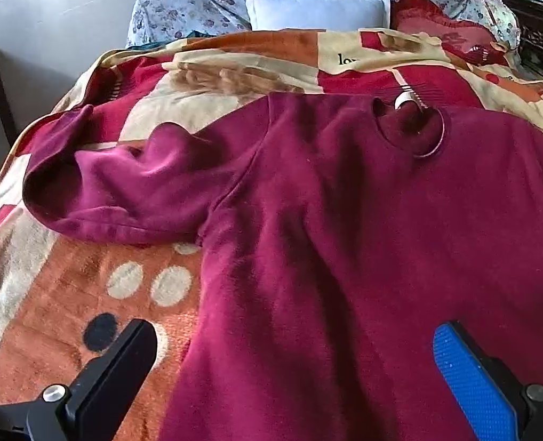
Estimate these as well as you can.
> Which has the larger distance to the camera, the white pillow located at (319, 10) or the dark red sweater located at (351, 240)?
The white pillow
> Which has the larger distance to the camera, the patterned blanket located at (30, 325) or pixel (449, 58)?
Pixel (449, 58)
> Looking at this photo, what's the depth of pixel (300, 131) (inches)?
11.5 inches
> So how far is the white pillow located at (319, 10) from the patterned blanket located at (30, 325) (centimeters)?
89.1 centimeters
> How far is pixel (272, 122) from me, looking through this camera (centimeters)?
31.3 centimeters
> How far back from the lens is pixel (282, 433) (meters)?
0.136 meters
